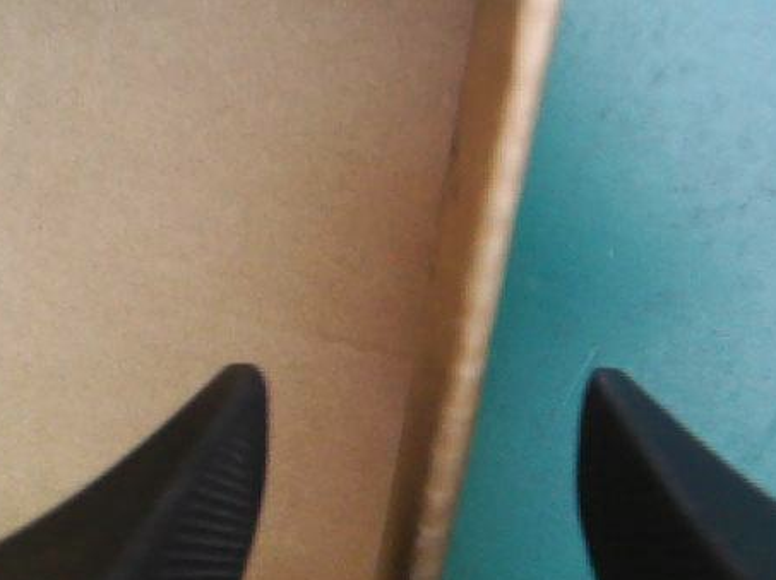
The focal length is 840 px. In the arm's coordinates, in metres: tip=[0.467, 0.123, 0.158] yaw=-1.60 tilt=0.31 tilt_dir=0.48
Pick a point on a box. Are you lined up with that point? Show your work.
Box: at (192, 129)
Where the gripper would land: (464, 318)
Offset right in the picture ~ -0.063 m
Offset up in the picture ~ 0.041 m
Picture right, in the arm's axes = (cos(yaw), sin(yaw)) = (cos(-1.60), sin(-1.60)) = (-0.029, -1.000)
Picture up, in the arm's axes = (-sin(yaw), cos(yaw)) = (1.000, -0.029)
Move = offset right * picture right + offset up * picture up = -0.063 * (-0.029, -1.000) + 0.041 * (1.000, -0.029) = (0.043, 0.062) m
New position = tip + move = (0.467, 0.123) + (0.043, 0.062) = (0.510, 0.185) m
Distance to move = sqrt(0.043**2 + 0.062**2) = 0.075 m
Lined up (within 0.02 m)? 0.075 >= 0.02, so no
